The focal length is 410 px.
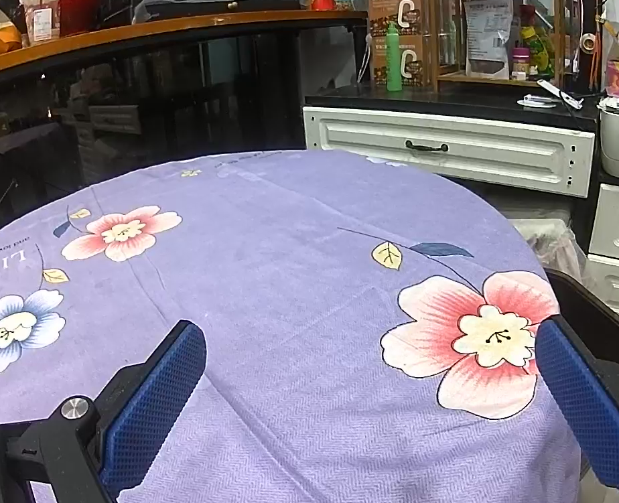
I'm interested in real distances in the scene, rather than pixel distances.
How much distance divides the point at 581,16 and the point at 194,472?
1222 mm

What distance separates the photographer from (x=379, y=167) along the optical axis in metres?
0.598

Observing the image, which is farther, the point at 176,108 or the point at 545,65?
the point at 176,108

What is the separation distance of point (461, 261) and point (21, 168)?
1715 mm

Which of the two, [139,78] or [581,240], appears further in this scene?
[139,78]

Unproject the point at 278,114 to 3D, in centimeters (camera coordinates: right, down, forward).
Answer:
(-13.9, -56.1, 164.0)

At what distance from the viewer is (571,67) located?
0.877 meters

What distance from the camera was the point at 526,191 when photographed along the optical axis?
0.953 metres

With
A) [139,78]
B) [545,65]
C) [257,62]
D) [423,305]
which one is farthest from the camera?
[139,78]

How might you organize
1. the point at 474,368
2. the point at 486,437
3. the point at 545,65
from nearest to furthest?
the point at 486,437 < the point at 474,368 < the point at 545,65

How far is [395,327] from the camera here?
294mm

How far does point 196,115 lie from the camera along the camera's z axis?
1.709 meters

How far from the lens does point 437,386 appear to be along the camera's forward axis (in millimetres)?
239

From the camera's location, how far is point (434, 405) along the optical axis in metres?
0.226

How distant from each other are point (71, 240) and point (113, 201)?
5.16 inches

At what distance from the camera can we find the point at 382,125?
38.83 inches

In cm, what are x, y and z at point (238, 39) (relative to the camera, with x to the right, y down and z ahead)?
(-34.0, -92.0, 162.8)

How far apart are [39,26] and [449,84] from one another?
103.6 cm

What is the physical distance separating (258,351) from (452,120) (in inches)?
30.26

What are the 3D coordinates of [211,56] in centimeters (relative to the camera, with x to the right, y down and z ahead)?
(-50.7, -92.7, 180.8)

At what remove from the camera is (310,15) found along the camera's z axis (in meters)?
1.054

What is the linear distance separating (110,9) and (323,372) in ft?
3.334

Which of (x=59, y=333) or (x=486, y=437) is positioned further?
(x=59, y=333)
